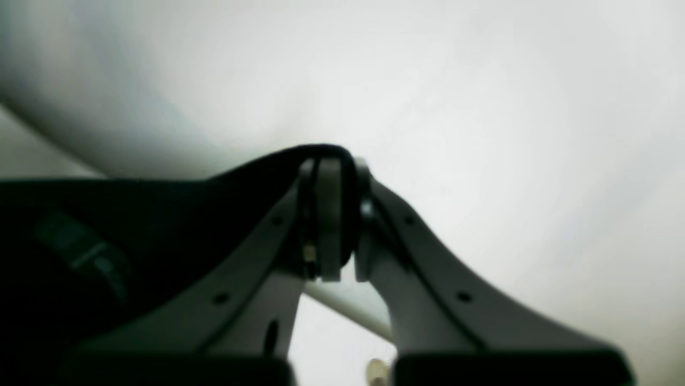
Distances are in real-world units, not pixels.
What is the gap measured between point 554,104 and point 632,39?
0.108m

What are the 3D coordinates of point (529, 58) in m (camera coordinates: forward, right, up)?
(0.397, 0.254, 0.184)

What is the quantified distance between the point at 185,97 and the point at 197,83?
0.036 metres

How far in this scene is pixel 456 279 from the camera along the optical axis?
0.063m

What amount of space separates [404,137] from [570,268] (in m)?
0.400

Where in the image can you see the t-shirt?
[133,225]

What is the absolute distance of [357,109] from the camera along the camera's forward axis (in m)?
0.464

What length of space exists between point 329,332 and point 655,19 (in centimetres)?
67.9

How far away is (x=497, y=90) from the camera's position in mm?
421

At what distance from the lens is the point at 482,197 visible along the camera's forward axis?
1.642 feet

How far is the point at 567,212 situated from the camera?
490mm

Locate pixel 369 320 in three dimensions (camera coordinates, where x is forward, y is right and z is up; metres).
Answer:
(0.643, 0.058, -0.278)

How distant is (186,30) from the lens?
45.2cm

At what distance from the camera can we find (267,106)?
1.597 ft

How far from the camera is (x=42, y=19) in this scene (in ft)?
1.569
